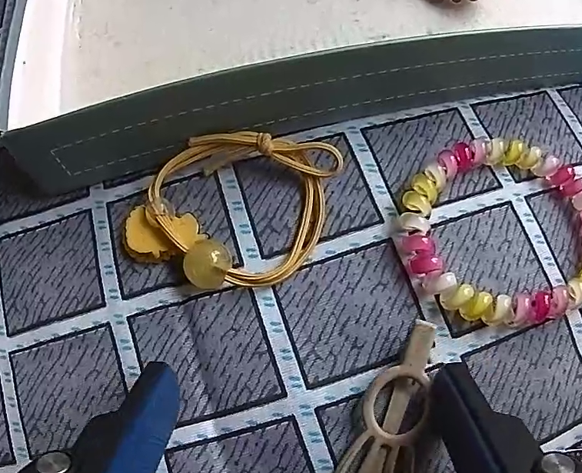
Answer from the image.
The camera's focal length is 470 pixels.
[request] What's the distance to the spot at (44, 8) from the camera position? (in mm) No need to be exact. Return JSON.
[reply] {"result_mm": 161}
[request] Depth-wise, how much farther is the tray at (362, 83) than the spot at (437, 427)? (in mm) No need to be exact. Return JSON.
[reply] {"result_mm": 22}
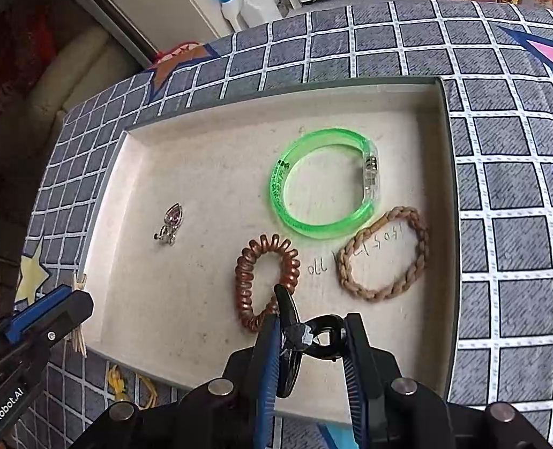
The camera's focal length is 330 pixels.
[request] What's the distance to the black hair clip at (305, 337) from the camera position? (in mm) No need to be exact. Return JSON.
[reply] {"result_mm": 115}
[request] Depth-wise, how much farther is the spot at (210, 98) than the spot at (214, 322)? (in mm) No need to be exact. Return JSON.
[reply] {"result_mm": 93}
